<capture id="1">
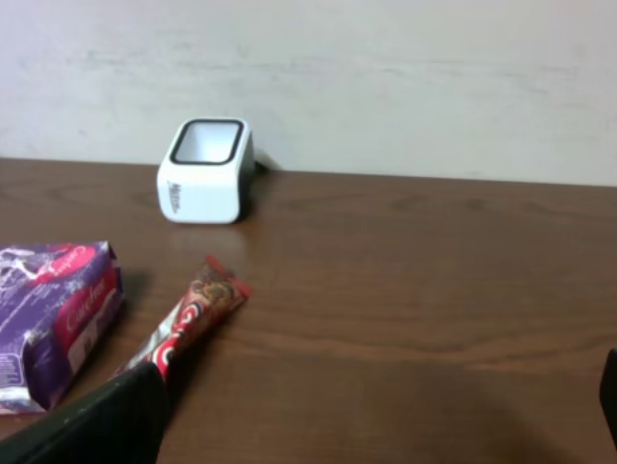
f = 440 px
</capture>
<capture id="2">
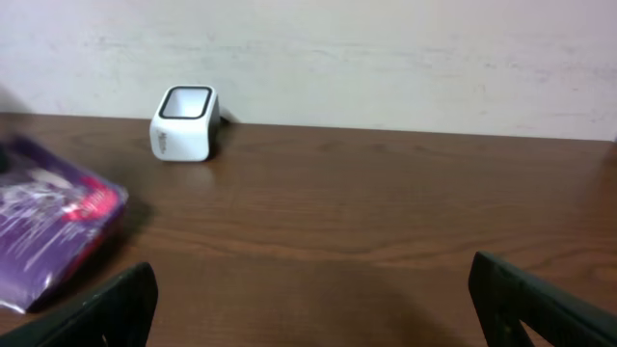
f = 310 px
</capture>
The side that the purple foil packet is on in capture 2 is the left.
